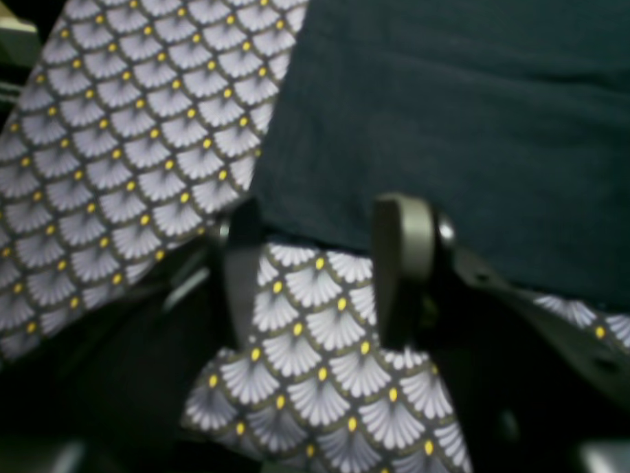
<question>Distance from camera to point (192, 297): does it exceed 60 millimetres? Reply YES or NO.</question>
<answer>YES</answer>
<question>Distance from camera to point (268, 423): does it exceed 100 millimetres? Reply YES or NO.</question>
<answer>YES</answer>
<question>Distance from camera to point (543, 330): does it exceed 86 millimetres? Reply YES or NO.</question>
<answer>NO</answer>
